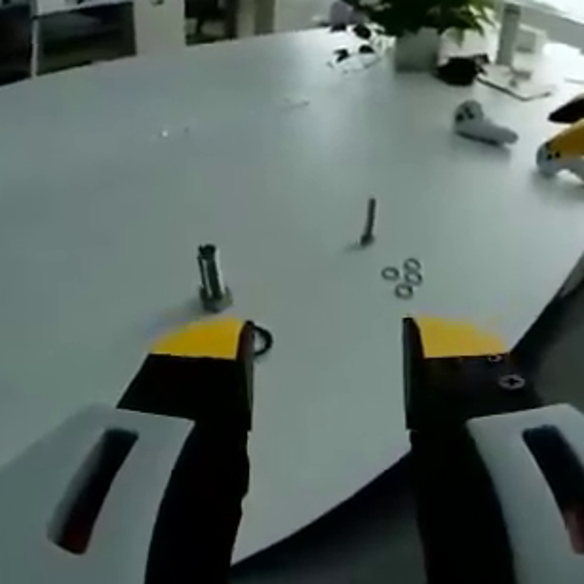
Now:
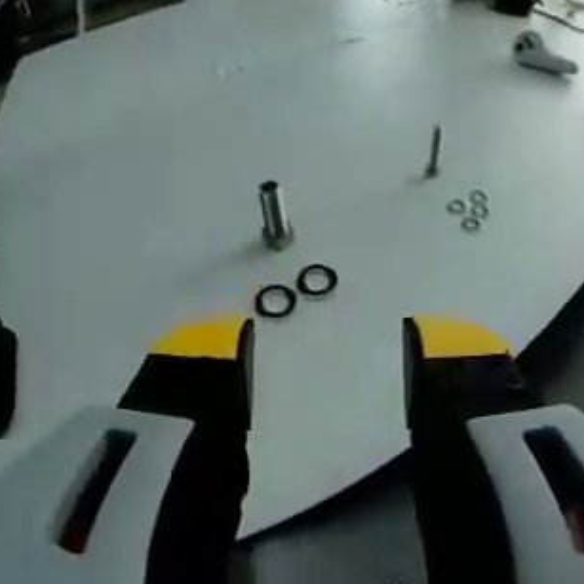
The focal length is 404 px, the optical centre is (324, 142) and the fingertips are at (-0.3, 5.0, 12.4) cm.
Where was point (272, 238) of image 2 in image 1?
[210, 300]
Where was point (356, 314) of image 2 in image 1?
[292, 374]
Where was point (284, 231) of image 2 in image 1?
[221, 293]
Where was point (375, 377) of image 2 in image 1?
[325, 423]
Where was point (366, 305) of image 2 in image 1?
[303, 364]
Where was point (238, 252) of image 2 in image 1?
[176, 310]
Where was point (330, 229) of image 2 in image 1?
[267, 292]
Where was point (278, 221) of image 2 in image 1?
[216, 283]
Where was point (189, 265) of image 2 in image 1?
[128, 321]
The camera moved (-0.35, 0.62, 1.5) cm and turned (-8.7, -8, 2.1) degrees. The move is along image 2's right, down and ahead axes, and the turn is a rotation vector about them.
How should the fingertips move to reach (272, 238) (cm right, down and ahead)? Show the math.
Same point in image 1: (210, 300)
Lens distortion: too large to triangulate
Estimated depth ≈ 36.4 cm
Right of the camera ≈ -4.8 cm
Down from the camera ≈ 8.9 cm
Offset = (right, down, depth) − fingertips = (-4.8, 8.9, 36.4) − (-0.3, 5.0, 12.4) = (-4.5, 3.9, 24.0) cm
Would closing now pinch that exact spot? no
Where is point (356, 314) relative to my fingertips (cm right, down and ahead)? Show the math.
Same point in image 1: (292, 374)
Lens distortion: too large to triangulate
Estimated depth ≈ 30.5 cm
Right of the camera ≈ 2.6 cm
Down from the camera ≈ 13.9 cm
Offset = (right, down, depth) − fingertips = (2.6, 13.9, 30.5) − (-0.3, 5.0, 12.4) = (2.9, 8.9, 18.1) cm
Would closing now pinch that exact spot? no
